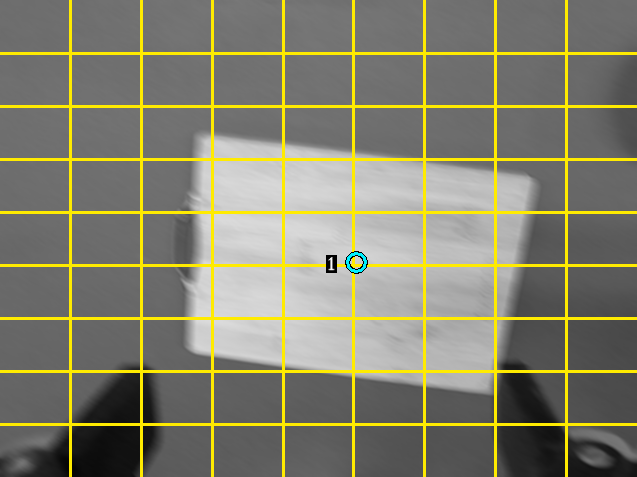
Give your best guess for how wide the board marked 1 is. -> 323 mm.
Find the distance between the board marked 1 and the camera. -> 590 mm.
